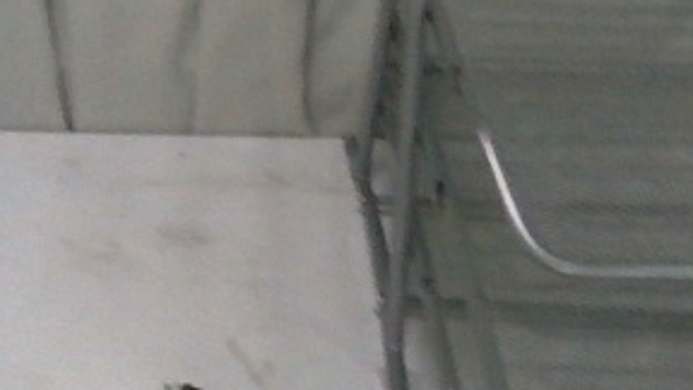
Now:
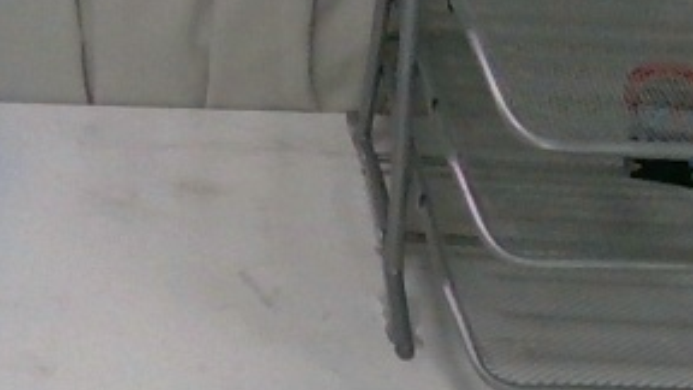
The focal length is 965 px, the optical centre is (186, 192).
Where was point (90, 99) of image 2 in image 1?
[70, 127]
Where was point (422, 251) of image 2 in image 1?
[423, 319]
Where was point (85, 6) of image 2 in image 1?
[61, 31]
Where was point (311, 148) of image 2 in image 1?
[305, 183]
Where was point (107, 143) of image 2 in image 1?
[87, 180]
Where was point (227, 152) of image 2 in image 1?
[216, 190]
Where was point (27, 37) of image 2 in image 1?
[0, 65]
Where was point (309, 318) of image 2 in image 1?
out of view
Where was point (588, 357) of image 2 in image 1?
out of view
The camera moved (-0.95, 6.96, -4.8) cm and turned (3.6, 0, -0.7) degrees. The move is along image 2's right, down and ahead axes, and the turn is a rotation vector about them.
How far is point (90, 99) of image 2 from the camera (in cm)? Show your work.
In image 1: (70, 127)
Lens distortion: small
Without the rotation = (70, 127) rotated by (-3.6, 0, 0.7) degrees = (71, 186)
Parallax in y = 186 - 99 = 87 px
Pixels from centre = 186 - 192 = -6 px
Depth = (focal length · move down - pixels from centre · move ahead) / parallax = (965 · 6.96 - (-6) · (-4.8)) / 87 = (6716.4 - 28.8) / 87 = 6687.6 / 87 = 76.9 cm
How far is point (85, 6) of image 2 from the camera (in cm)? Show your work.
In image 1: (61, 31)
Lens distortion: small
Without the rotation = (61, 31) rotated by (-3.6, 0, 0.7) degrees = (64, 91)
Parallax in y = 91 - 6 = 85 px
Pixels from centre = 91 - 192 = -101 px
Depth = (focal length · move down - pixels from centre · move ahead) / parallax = (965 · 6.96 - (-101) · (-4.8)) / 85 = (6716.4 - 484.8) / 85 = 6231.6 / 85 = 73.3 cm
